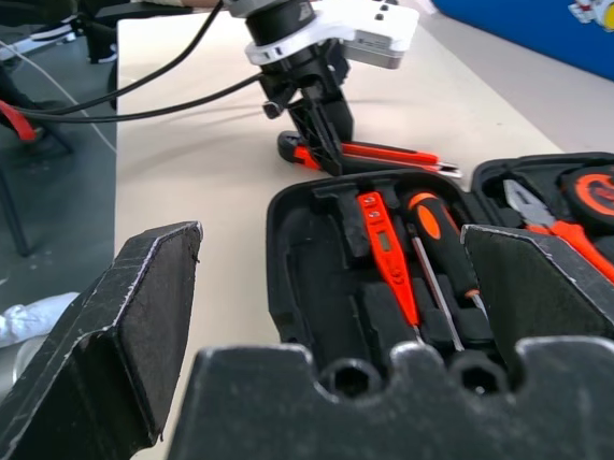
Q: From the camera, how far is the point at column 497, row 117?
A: 0.412 meters.
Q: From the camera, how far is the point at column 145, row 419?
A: 0.067 meters.
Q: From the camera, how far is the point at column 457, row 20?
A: 0.576 meters.
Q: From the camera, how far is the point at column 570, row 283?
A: 0.065 meters.
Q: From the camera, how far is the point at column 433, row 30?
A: 0.554 meters.
